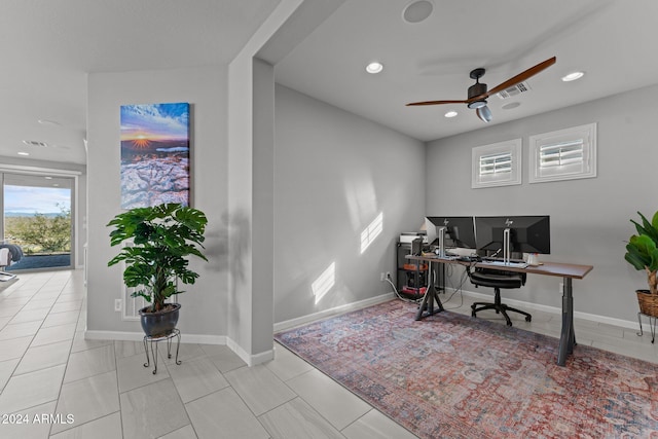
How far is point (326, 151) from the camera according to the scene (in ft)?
11.8

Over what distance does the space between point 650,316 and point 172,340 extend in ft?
16.0

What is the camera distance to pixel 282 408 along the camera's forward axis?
1776 millimetres

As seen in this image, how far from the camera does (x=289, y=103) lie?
10.5 feet

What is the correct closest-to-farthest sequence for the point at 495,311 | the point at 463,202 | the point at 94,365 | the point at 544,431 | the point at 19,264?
1. the point at 544,431
2. the point at 94,365
3. the point at 495,311
4. the point at 463,202
5. the point at 19,264

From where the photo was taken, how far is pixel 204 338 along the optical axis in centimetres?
270

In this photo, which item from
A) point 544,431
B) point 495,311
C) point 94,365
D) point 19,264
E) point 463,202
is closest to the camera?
point 544,431

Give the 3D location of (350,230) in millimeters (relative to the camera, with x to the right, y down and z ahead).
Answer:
(299, 160, 3869)

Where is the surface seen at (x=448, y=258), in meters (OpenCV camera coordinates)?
(1.45, 0.47, 3.30)

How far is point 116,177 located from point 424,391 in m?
3.39

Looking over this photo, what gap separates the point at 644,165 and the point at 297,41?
4124 millimetres

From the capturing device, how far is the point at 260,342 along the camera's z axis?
236 centimetres

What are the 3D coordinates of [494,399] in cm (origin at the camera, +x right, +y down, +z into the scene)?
(115, 125, 190)

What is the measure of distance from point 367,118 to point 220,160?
2362mm

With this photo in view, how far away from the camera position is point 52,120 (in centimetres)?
405

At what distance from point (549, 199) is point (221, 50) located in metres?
4.48

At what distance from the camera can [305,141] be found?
11.1ft

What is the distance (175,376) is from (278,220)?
1690 mm

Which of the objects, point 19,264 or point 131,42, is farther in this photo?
point 19,264

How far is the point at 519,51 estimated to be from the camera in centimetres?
251

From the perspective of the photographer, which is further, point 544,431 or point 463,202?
point 463,202

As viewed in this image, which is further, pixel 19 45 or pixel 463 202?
pixel 463 202

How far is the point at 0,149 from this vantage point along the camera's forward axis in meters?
5.32
